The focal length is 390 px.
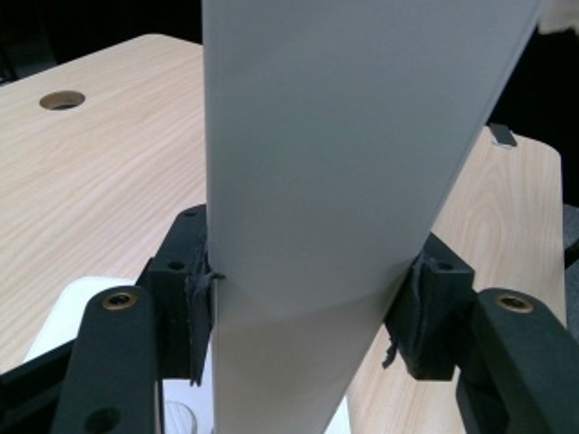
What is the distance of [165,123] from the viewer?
16.30 inches

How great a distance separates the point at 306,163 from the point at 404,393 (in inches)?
7.96

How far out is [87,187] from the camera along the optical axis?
32.5cm

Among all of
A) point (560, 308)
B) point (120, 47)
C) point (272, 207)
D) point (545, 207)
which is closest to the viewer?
point (272, 207)

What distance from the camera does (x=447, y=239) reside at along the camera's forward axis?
1.068 feet

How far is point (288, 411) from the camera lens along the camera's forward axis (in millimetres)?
125

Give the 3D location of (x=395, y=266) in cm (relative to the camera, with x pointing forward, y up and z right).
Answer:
(8.3, -1.0, 2.2)

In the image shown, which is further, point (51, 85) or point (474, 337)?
point (51, 85)

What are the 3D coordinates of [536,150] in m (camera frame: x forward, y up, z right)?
(0.451, 0.073, 0.271)

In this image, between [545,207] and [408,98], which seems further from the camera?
[545,207]

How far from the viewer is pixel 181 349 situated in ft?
0.252

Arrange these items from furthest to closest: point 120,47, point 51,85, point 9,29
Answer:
1. point 9,29
2. point 120,47
3. point 51,85

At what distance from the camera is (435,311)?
3.06 inches

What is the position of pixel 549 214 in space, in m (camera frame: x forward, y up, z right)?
(0.369, 0.002, 0.232)

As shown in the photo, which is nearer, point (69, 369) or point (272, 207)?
point (69, 369)

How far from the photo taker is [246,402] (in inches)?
4.69

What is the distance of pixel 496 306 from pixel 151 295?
0.062 meters

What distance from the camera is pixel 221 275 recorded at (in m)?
0.083

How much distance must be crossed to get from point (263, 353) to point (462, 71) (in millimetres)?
76

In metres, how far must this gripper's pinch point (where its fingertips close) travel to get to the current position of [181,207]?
0.225

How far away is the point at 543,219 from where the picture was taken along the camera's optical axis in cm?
36.2

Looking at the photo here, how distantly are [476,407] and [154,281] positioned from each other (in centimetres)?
6.2

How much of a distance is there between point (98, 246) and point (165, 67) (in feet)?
1.095

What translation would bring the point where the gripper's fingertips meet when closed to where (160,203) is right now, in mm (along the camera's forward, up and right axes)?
(206, 19, -109)

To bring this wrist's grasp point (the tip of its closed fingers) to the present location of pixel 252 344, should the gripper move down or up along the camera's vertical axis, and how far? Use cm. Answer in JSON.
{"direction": "down", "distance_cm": 2.4}

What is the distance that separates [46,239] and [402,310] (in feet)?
0.914

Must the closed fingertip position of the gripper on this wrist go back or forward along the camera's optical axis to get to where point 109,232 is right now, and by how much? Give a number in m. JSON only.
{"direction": "forward", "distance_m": 0.175}
